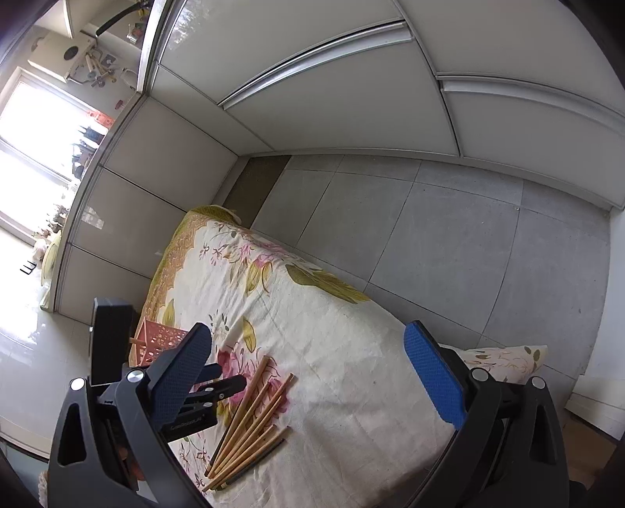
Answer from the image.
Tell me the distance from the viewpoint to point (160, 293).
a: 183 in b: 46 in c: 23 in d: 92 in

c

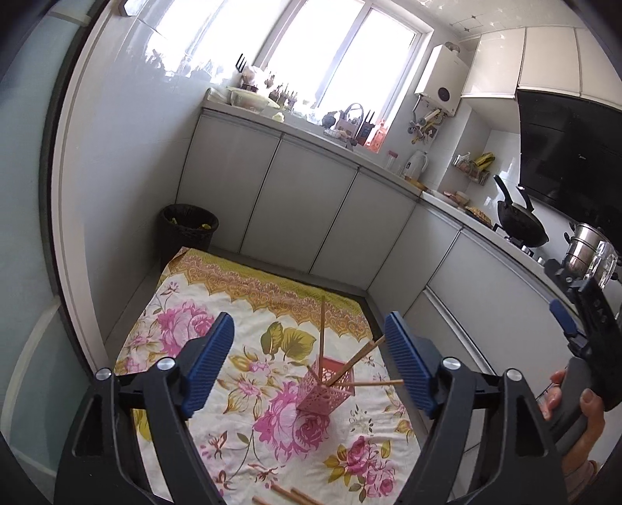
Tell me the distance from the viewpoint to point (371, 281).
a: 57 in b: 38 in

a

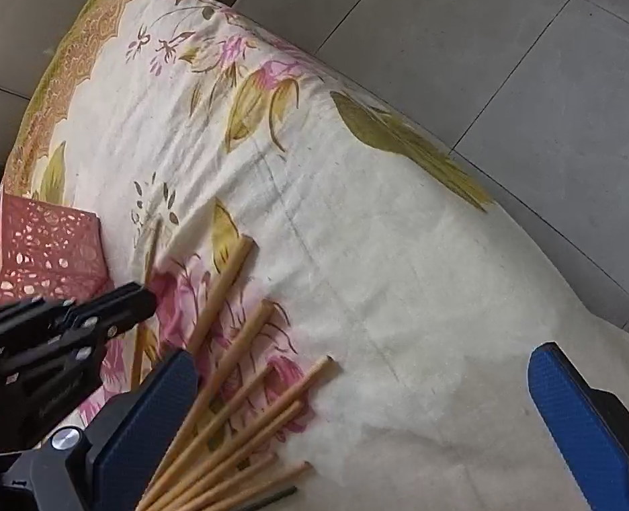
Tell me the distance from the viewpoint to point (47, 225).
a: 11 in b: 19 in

a

